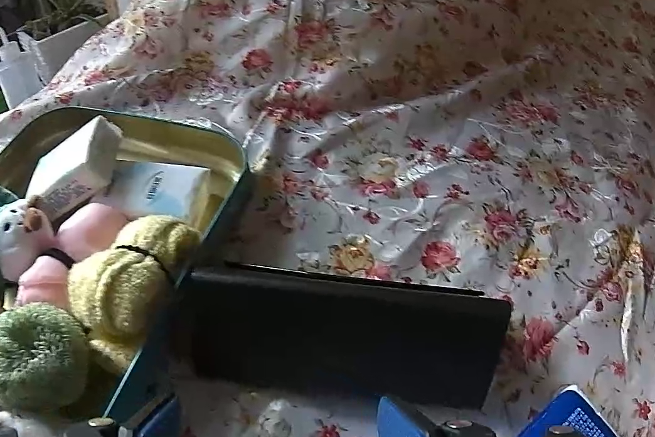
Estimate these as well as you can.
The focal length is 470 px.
### Let me know the length of the black case seen at 275,328.
A) 165 mm B) 86 mm C) 44 mm
A

### Is it the green knitted ball seen at 31,359 or the floral bedspread seen at 537,118 that's closer to the camera?
A) the floral bedspread B) the green knitted ball
B

